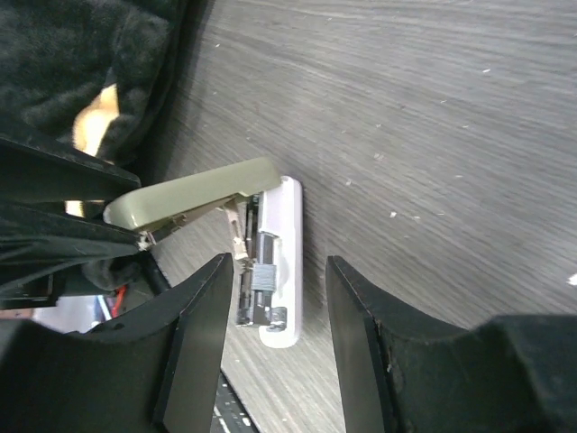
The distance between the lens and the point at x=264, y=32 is 276 mm.
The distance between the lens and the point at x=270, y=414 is 234 mm.
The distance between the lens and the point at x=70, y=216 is 131 mm.
